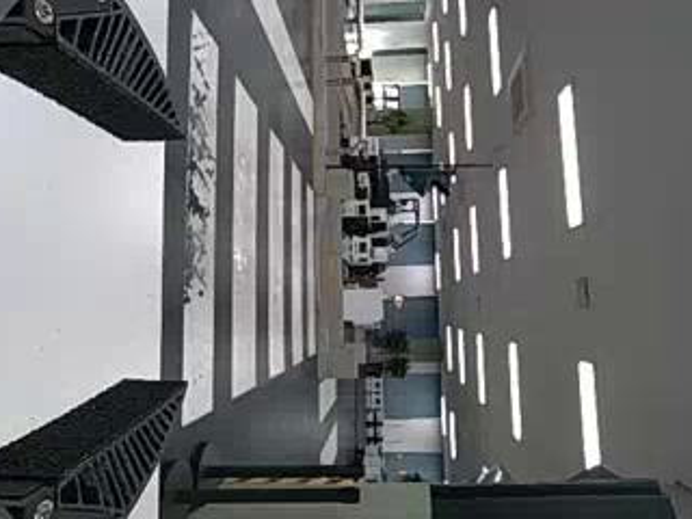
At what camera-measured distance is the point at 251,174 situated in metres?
3.678

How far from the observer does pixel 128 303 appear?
559 mm

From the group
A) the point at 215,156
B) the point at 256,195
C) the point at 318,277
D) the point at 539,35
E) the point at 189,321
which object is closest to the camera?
the point at 189,321

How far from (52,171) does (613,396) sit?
154.11 inches

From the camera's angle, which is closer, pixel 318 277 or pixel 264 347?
pixel 264 347

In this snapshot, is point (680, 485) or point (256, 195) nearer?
point (680, 485)

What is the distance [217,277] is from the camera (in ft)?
9.483

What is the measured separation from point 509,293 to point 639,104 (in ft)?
12.200

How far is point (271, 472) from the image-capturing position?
255.0cm

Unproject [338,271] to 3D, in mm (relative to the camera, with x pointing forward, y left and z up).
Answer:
(8010, 124, -202)

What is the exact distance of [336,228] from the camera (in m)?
7.997

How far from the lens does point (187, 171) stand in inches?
98.61

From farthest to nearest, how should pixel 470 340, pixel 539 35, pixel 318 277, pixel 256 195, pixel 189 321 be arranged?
pixel 470 340, pixel 318 277, pixel 539 35, pixel 256 195, pixel 189 321

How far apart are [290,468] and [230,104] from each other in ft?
7.696

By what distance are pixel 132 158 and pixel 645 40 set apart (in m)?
3.428

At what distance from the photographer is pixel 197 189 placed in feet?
8.621

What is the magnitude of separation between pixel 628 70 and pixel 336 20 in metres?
6.279

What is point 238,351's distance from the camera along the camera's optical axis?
325.4 centimetres

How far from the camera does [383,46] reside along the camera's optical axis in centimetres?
1081.1

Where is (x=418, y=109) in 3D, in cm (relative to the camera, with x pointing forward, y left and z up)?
(1146.8, -178.2, 369.2)

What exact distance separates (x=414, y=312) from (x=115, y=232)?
42.831 ft

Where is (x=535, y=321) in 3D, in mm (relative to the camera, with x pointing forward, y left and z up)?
(5268, -2141, -697)

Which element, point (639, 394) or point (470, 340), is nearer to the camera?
point (639, 394)
